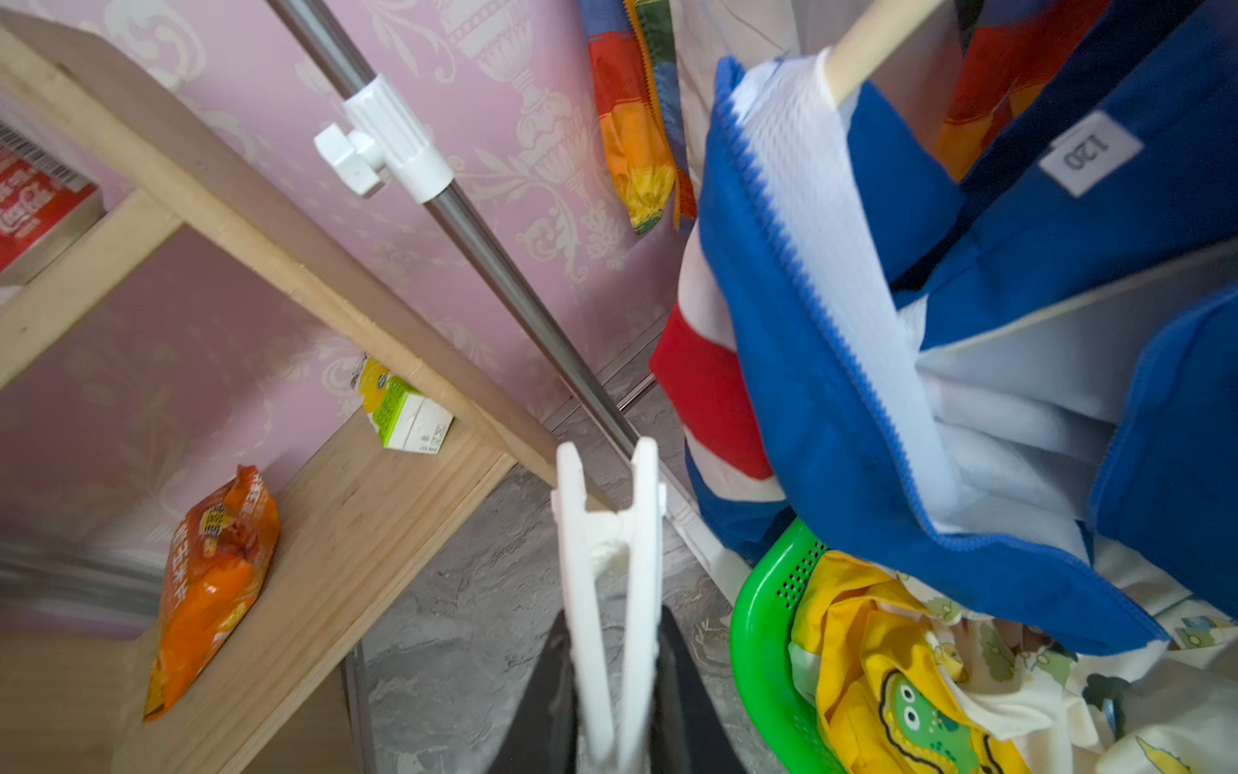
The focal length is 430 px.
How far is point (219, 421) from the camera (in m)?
0.424
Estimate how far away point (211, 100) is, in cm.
31.7
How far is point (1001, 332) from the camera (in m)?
0.155
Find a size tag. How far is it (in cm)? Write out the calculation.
Location: (1093, 146)
Edges: (1071, 128), (1106, 175)
Apparent span = sqrt((1106 - 1071)**2 + (175 - 128)**2) = 59 px
Real span ~ 1.8 cm
Depth = focal length * real span / apparent span = 430 * 1.8 / 59 = 13.1 cm
